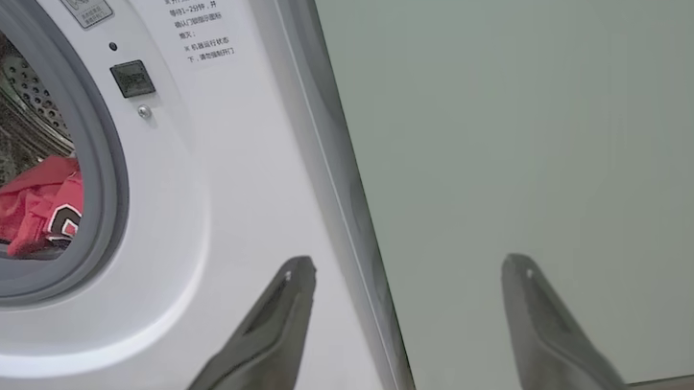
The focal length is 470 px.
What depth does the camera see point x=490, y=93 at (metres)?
Estimated at 0.330 m.
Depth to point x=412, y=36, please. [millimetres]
316 mm, roughly.
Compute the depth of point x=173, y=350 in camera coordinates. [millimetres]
468 mm or so.
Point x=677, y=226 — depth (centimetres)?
37.0 cm.
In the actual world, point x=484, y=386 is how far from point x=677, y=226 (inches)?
Roughly 10.1 in.
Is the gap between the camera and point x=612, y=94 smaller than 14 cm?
no
